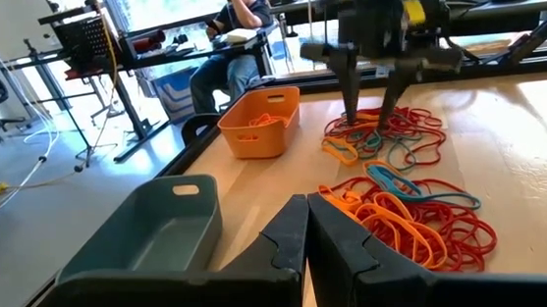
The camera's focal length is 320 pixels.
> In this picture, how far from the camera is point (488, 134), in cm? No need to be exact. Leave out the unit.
40
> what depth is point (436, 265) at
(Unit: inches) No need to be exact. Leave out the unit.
10
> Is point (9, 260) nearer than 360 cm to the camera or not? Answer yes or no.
Yes.
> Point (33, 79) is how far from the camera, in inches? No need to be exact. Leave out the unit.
142
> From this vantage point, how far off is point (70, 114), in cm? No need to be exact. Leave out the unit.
337
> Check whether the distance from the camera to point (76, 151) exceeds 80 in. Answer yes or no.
Yes.
